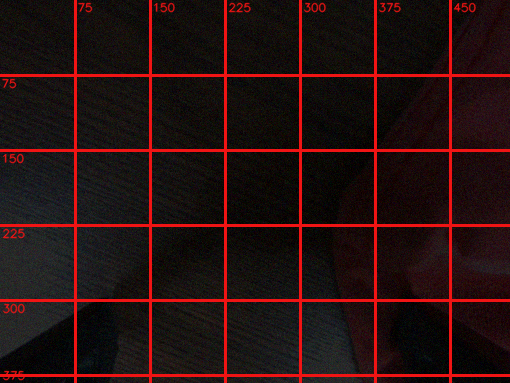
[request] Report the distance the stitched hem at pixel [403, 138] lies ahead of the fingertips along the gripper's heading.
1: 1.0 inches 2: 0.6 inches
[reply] 2
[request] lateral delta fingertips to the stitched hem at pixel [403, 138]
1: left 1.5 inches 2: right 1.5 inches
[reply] 2
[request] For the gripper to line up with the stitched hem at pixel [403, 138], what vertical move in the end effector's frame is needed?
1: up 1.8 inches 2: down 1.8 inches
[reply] 1
